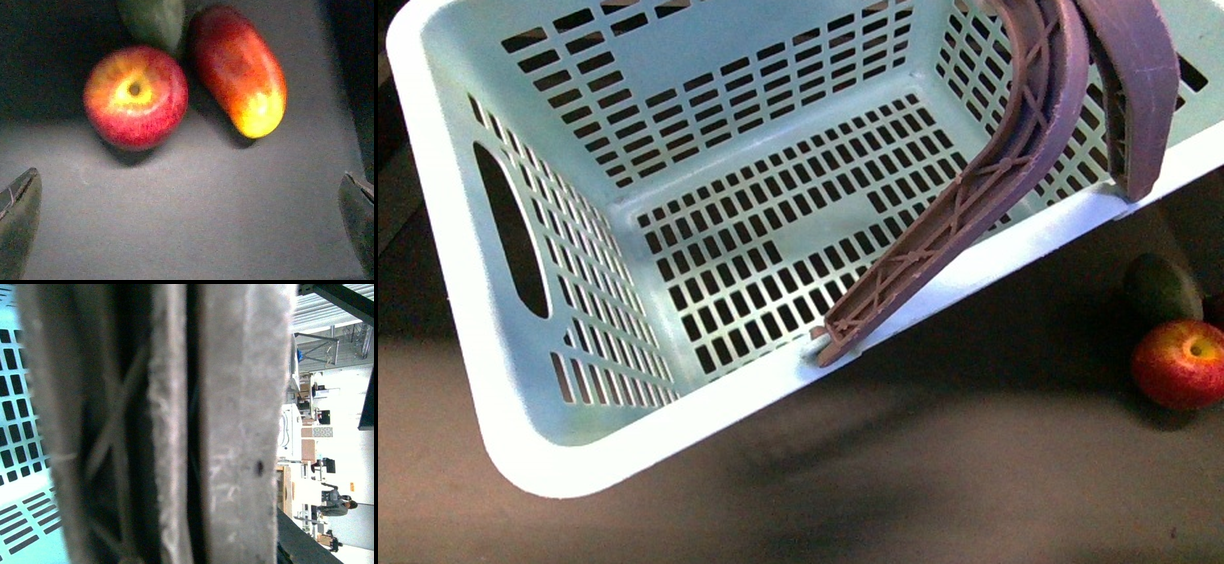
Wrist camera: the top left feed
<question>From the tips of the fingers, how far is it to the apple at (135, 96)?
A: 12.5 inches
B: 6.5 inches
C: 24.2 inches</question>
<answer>B</answer>
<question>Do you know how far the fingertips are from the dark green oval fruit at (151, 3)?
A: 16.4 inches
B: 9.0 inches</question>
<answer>B</answer>
